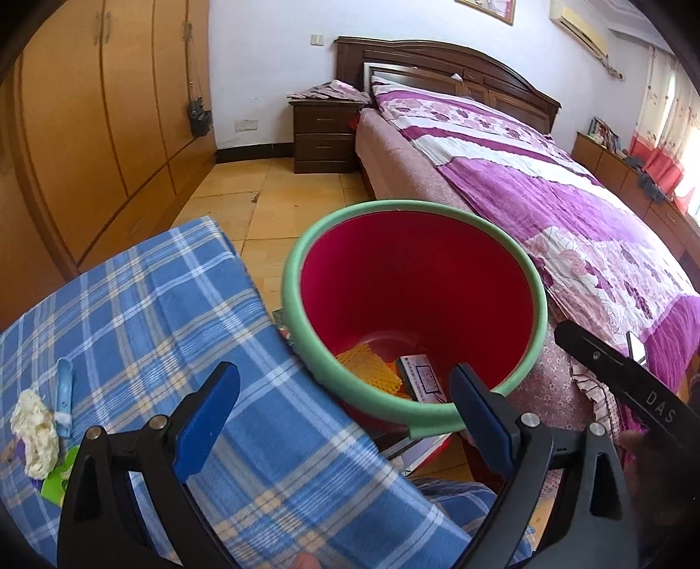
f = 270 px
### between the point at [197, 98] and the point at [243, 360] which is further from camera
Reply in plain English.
Comparing the point at [243, 360] and the point at [197, 98], the more distant object is the point at [197, 98].

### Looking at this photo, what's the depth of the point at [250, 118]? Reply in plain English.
From the look of it, the point at [250, 118] is 161.0 cm from the camera.

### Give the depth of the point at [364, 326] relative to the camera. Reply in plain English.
From where the picture was taken, the point at [364, 326] is about 42.5 cm away.

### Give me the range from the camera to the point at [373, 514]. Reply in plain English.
The point at [373, 514] lies at roughly 12.2 cm from the camera.

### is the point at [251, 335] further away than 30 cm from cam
no

